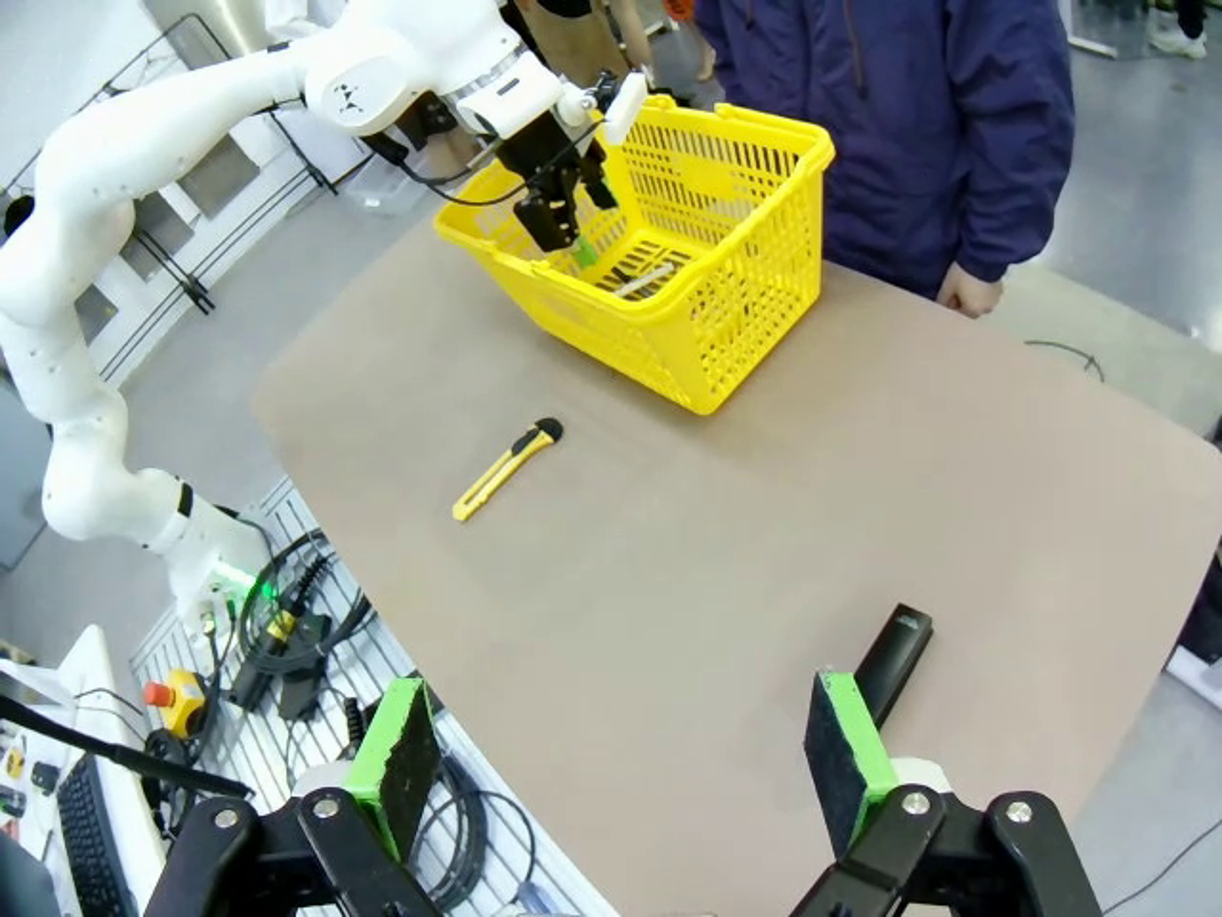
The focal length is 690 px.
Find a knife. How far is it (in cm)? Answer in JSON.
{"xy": [506, 472], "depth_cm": 70.7}
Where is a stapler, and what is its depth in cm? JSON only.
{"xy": [888, 660], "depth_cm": 43.9}
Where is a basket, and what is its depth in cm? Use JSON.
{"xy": [743, 287], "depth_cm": 56.3}
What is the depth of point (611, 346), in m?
0.643
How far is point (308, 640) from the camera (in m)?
0.872
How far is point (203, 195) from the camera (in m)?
3.367
